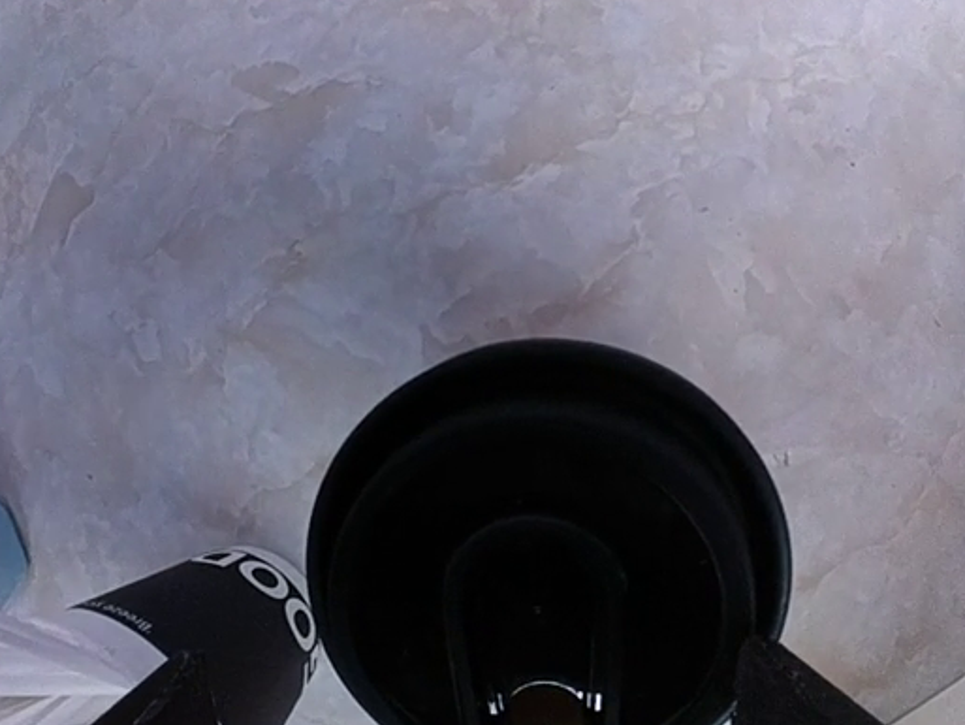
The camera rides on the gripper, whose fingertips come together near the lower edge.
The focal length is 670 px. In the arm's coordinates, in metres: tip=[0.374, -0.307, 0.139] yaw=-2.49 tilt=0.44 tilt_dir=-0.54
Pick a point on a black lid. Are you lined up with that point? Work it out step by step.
Black lid: at (550, 552)
Where the gripper would land: (485, 659)
Error right in the picture ≈ 0.010 m
Error up in the picture ≈ 0.020 m
Picture right, in the arm's axes = (cos(yaw), sin(yaw)) = (cos(-2.49), sin(-2.49)) = (-0.795, -0.606)
Picture up, in the arm's axes = (-sin(yaw), cos(yaw)) = (0.606, -0.795)
Move = error right · picture right + error up · picture up = 0.010 · (-0.795, -0.606) + 0.020 · (0.606, -0.795) = (0.004, -0.022) m
New position = tip + move = (0.374, -0.307) + (0.004, -0.022) = (0.378, -0.329) m
Distance to move = √(0.004² + (-0.022)²) = 0.022 m
Lined up (within 0.02 m)? 0.022 ≥ 0.02, so no
